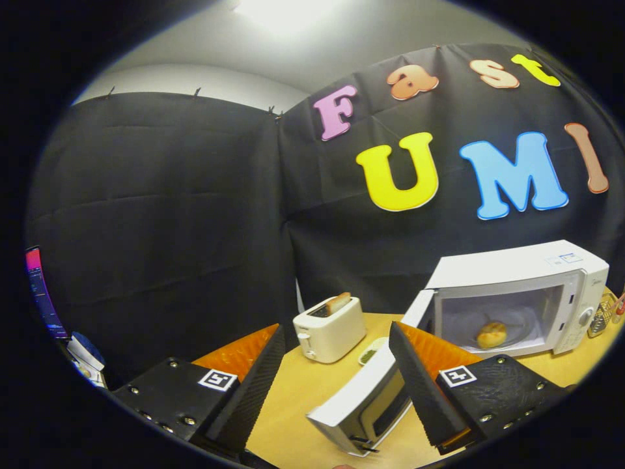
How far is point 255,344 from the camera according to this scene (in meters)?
0.11

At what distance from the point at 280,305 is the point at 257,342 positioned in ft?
2.81

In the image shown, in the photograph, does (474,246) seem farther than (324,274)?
No

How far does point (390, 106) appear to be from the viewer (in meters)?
0.70

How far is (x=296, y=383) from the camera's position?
408mm

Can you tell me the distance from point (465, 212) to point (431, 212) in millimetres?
122

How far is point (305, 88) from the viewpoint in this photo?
1.96 m

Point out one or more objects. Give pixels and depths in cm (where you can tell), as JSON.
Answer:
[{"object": "table", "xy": [305, 390], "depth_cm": 37.5}, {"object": "booth wall", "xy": [175, 215], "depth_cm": 68.7}, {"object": "microwave", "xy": [521, 294]}, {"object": "toaster", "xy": [330, 328], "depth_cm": 46.3}]

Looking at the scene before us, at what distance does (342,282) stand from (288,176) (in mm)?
648

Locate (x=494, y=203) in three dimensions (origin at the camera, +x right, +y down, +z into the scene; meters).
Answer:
(0.577, -0.125, 0.494)

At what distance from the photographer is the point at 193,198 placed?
0.74m

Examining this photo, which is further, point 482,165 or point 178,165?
point 178,165

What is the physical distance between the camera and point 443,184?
61.1 cm

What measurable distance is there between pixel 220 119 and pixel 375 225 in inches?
37.23

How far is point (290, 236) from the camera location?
3.492 ft

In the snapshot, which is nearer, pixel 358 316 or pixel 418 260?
pixel 358 316

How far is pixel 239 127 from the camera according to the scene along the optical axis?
3.011 ft

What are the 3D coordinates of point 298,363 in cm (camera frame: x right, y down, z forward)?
(-5.2, 42.1, 50.5)
